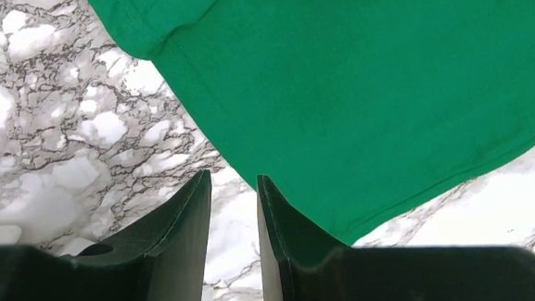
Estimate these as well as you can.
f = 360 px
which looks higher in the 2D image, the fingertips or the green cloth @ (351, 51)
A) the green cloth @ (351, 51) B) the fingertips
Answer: A) the green cloth @ (351, 51)
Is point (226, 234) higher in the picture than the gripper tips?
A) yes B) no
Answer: B) no
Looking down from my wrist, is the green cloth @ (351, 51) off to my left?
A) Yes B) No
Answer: B) No
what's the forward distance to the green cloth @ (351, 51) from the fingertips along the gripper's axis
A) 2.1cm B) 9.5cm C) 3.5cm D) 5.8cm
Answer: B) 9.5cm
